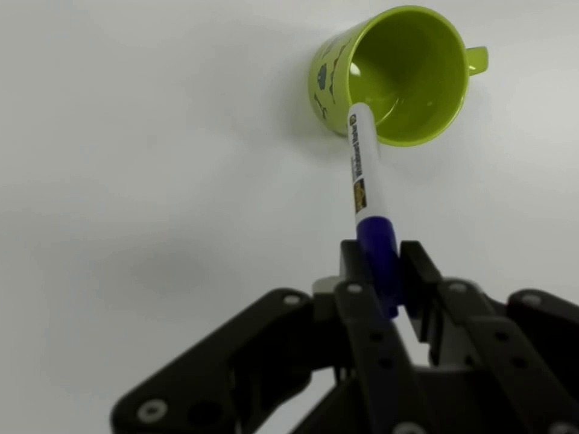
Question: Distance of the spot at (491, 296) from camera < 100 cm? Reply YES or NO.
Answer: YES

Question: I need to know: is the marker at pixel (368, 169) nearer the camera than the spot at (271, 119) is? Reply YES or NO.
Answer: YES

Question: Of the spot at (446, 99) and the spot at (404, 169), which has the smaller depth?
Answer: spot at (446, 99)

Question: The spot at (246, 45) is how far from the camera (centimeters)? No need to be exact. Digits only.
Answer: 33

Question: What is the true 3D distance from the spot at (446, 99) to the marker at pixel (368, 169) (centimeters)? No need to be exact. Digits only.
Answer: 14

